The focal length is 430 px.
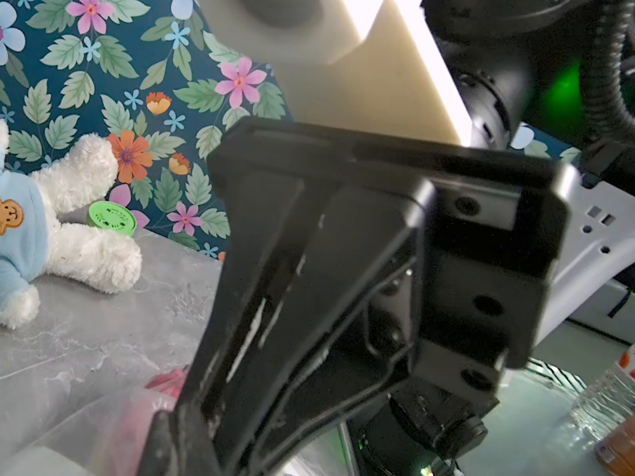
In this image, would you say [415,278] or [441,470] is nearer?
[415,278]

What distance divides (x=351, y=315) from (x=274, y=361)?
21mm

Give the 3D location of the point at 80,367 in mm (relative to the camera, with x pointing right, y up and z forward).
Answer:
(-238, -127, 401)

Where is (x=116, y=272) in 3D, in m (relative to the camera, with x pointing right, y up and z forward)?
(-0.234, -0.041, 0.467)

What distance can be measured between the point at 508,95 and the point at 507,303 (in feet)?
0.31

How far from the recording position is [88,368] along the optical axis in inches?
15.93

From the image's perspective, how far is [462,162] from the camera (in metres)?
0.12

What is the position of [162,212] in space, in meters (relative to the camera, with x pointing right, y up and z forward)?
(-0.268, 0.039, 0.706)

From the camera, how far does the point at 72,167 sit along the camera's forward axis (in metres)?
0.46

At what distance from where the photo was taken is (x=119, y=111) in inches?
23.76

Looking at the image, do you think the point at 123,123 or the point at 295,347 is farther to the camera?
the point at 123,123

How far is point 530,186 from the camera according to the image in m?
0.12

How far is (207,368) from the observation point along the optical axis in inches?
4.02

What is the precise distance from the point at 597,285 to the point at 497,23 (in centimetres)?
31.0

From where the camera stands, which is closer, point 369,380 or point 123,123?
point 369,380

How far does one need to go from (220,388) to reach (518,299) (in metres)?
0.08

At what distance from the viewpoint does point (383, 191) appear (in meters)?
0.12

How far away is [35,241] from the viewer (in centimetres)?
39.6

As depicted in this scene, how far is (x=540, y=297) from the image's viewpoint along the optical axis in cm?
12.8

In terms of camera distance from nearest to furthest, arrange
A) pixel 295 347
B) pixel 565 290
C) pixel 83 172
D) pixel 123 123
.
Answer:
pixel 295 347 → pixel 565 290 → pixel 83 172 → pixel 123 123

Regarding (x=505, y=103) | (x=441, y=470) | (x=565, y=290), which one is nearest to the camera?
(x=505, y=103)

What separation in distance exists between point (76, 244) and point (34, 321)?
91mm

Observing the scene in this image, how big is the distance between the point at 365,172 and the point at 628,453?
2.716 feet
